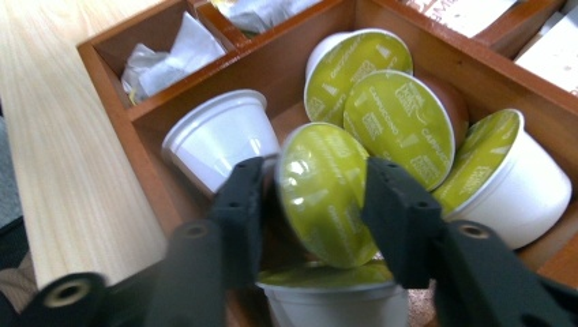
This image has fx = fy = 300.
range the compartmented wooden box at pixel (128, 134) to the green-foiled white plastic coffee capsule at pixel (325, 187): 80 mm
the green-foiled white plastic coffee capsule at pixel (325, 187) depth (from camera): 92 mm
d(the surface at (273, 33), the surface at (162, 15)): 68 mm
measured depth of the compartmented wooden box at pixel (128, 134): 115 mm
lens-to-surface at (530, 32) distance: 125 mm
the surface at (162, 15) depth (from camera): 159 mm
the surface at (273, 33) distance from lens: 135 mm
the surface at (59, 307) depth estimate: 49 mm
